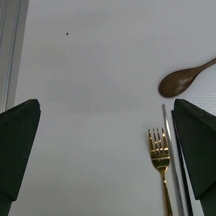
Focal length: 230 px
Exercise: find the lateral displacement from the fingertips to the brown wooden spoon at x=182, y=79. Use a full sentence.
With respect to the gripper tips, the lateral displacement of the brown wooden spoon at x=182, y=79 is 10.1 cm right.
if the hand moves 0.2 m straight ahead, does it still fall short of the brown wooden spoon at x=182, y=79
No.
